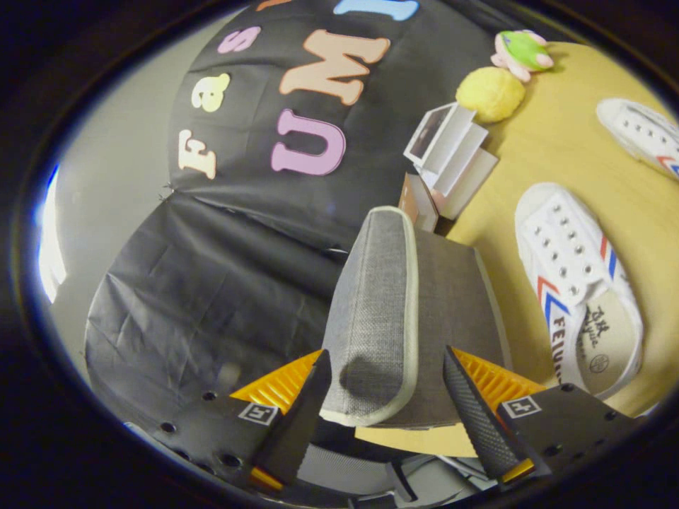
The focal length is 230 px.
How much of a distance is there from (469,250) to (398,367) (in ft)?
0.787

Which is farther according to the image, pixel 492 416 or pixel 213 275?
pixel 213 275

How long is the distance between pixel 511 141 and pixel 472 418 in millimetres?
449

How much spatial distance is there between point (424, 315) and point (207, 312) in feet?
2.902

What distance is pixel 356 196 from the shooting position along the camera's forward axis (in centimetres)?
99.4

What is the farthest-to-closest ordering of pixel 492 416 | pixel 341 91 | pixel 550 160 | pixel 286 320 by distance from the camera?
pixel 286 320, pixel 341 91, pixel 550 160, pixel 492 416

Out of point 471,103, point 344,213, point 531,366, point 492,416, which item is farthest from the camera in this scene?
point 344,213

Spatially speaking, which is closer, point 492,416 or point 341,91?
point 492,416

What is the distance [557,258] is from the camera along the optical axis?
0.130 metres

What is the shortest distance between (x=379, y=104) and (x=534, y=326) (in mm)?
854

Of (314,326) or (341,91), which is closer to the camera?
(341,91)

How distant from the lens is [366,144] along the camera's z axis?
0.797m

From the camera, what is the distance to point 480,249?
0.311m

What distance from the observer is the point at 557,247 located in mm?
131

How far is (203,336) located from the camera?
726 millimetres

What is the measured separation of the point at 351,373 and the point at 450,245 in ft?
0.753

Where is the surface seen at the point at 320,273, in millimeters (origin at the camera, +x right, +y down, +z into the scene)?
(-87, 97, 1058)

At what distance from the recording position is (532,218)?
0.545 feet

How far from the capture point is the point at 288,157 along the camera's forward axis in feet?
2.959

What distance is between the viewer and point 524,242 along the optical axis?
7.00 inches

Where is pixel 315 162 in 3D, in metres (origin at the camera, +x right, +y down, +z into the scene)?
(-0.115, -0.440, 0.904)

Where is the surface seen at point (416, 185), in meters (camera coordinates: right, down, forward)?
(0.183, -0.197, 0.524)

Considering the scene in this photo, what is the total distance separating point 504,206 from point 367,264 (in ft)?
0.817
